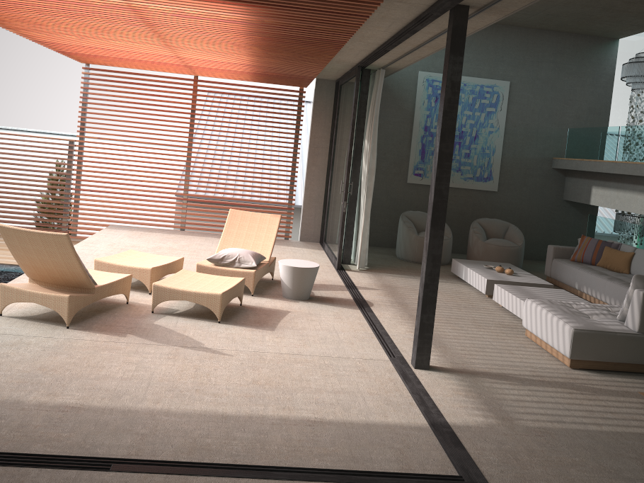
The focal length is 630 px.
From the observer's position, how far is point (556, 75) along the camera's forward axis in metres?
11.5

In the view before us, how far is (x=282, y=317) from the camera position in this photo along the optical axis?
6.38m

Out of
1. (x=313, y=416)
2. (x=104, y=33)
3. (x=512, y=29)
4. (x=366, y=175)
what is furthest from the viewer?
(x=512, y=29)

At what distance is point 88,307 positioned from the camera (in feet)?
19.8

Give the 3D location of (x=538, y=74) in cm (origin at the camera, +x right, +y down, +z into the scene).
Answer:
(402, -310, 1143)

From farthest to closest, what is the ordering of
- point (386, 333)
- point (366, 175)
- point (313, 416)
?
point (366, 175), point (386, 333), point (313, 416)

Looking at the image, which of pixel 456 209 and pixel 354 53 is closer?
pixel 354 53

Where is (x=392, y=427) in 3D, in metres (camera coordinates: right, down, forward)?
(0.45, 1.18, 4.15)

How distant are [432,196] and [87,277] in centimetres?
306

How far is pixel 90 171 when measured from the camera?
1095 cm

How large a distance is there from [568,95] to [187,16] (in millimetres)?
8476

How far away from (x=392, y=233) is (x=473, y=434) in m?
7.62

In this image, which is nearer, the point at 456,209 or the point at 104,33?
the point at 104,33

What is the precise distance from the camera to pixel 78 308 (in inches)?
214

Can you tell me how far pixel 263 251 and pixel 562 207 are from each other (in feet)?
22.1

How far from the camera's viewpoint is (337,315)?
668 centimetres

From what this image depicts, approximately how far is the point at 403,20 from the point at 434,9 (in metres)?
0.74

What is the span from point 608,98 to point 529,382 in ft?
27.4

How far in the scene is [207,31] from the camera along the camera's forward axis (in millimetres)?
6110

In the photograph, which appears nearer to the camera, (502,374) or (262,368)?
(262,368)

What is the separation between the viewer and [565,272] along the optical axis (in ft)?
30.2

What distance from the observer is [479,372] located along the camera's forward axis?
5.31 meters

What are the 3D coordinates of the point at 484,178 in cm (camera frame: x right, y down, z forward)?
(302, -118, 1160)
